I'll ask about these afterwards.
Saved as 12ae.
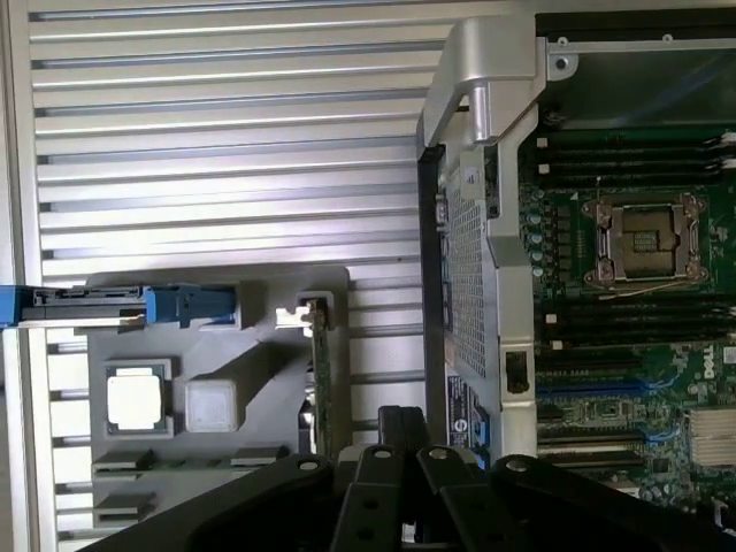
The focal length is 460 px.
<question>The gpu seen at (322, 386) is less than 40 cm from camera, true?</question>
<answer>yes</answer>
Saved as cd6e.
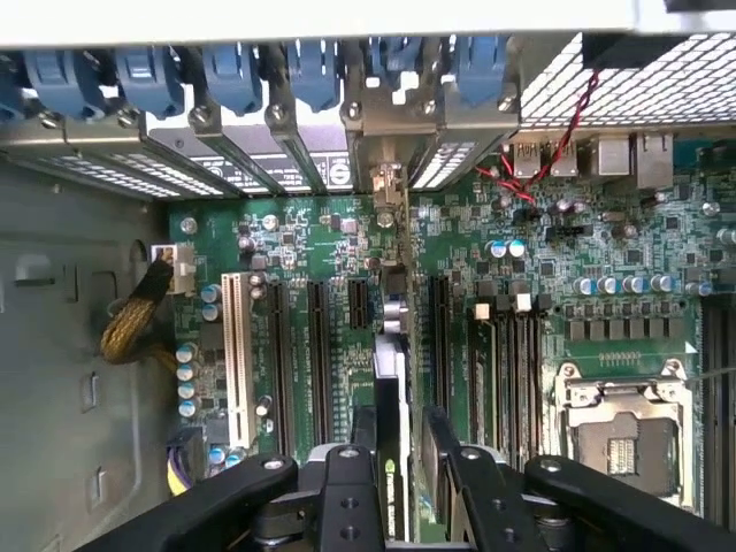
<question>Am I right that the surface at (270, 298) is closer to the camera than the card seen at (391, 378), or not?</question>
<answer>no</answer>
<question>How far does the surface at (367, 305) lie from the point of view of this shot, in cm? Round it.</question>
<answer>about 23 cm</answer>
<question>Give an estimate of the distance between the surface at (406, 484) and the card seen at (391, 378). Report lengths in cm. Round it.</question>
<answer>about 4 cm</answer>
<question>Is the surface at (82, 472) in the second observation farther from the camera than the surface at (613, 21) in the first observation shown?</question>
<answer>no</answer>
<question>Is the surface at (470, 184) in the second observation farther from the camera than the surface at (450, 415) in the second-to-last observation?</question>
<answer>no</answer>
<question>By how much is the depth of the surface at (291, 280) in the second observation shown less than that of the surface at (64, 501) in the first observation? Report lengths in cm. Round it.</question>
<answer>15 cm</answer>
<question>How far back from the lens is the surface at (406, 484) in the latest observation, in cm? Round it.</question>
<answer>about 17 cm</answer>
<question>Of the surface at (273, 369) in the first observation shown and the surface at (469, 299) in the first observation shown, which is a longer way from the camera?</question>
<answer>the surface at (273, 369) in the first observation shown</answer>
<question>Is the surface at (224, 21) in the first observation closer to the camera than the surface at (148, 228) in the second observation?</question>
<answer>no</answer>
